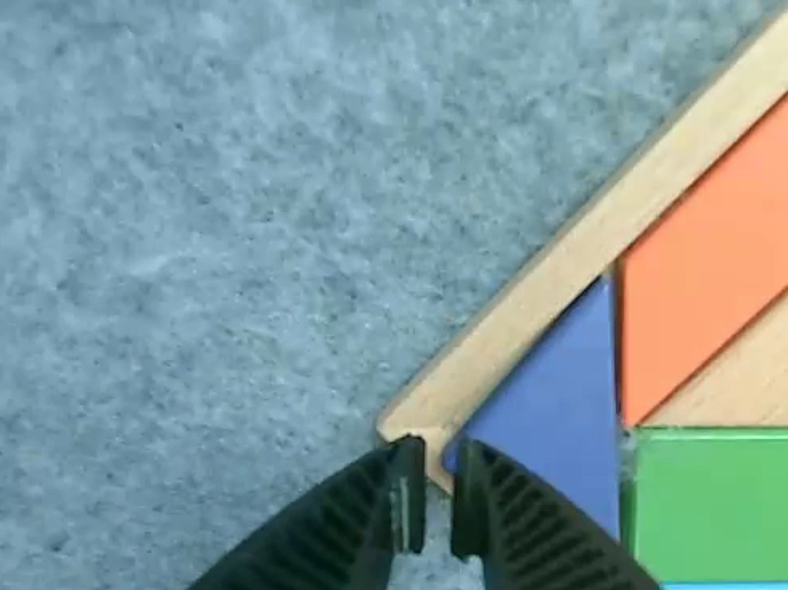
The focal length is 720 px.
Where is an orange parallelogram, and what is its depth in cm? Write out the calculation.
Pixel: (727, 243)
Edges: (685, 194), (781, 292)
Apparent size = sqrt((781 - 685)^2 + (292 - 194)^2) = 137 px
Actual size ≈ 2.6 cm
Distance from the camera = focal length * actual size / apparent size = 720 * 2.6 / 137 = 13.7 cm
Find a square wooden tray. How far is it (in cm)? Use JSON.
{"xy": [502, 314], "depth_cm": 13.8}
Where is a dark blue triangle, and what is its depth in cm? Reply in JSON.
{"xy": [558, 409], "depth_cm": 13.6}
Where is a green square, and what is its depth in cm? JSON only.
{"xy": [719, 502], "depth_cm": 14.6}
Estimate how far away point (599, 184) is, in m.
0.140
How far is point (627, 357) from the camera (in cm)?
14.0
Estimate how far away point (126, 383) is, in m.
0.150
